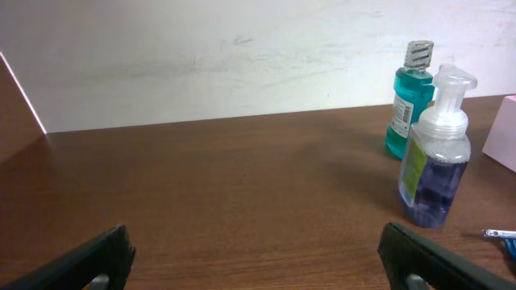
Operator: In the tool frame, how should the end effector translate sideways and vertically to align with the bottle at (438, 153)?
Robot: right: 18.2 cm, down: 5.0 cm
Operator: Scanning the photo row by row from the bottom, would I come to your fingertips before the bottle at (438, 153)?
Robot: yes
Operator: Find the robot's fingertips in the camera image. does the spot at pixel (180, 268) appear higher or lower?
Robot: lower
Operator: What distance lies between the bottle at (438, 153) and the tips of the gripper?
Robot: ~24.9 cm
